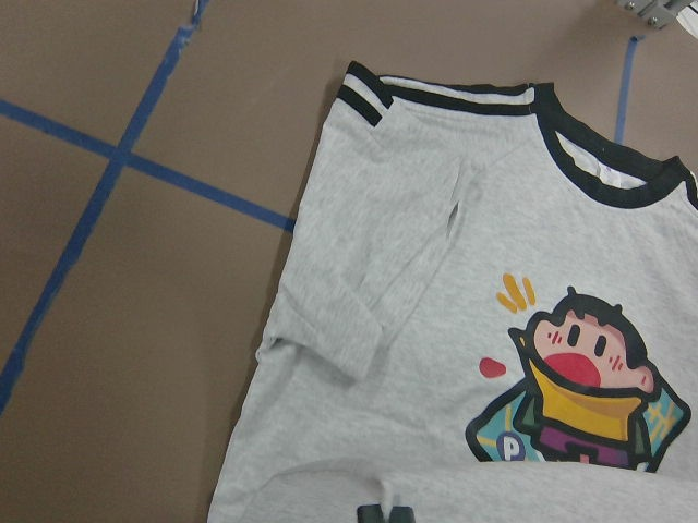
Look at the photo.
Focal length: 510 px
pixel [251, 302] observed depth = 34.9 centimeters
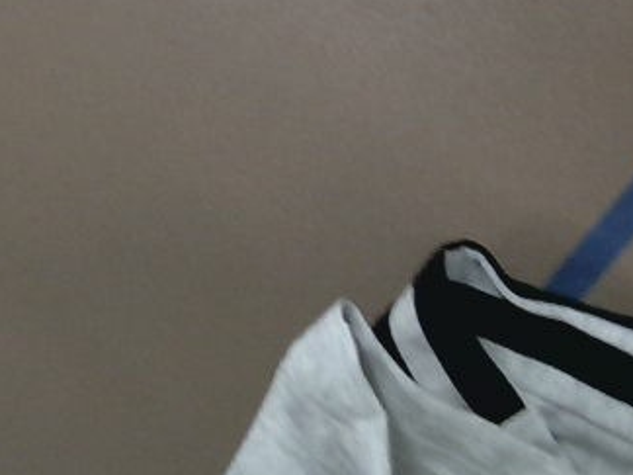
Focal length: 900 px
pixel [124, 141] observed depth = 28.0 centimeters
